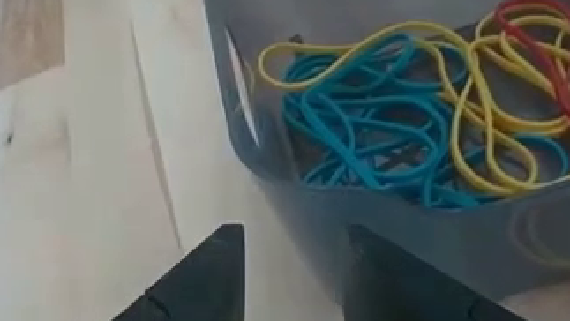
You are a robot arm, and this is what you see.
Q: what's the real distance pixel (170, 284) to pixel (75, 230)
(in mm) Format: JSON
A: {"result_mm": 178}
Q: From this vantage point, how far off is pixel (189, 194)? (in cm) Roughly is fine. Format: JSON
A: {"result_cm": 24}
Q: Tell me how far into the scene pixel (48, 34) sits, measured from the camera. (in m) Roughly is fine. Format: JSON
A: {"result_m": 0.35}
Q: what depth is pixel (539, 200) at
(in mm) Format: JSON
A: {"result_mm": 140}
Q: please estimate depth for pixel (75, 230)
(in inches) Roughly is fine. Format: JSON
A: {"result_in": 9}
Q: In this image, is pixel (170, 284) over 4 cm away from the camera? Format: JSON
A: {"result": true}
